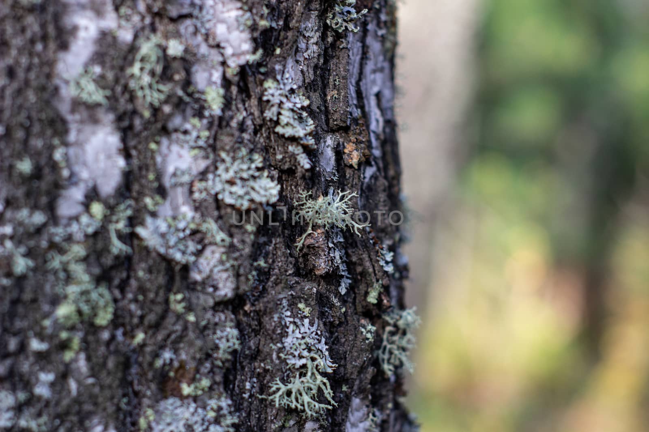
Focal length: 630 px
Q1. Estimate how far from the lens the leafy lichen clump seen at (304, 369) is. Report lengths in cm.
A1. 35.4 cm

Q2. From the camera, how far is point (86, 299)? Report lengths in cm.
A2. 30.7 cm

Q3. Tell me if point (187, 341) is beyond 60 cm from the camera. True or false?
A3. False

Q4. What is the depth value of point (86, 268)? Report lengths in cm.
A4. 30.6 cm

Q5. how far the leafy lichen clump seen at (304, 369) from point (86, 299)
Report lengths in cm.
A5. 12.4 cm

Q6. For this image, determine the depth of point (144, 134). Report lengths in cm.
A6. 31.7 cm

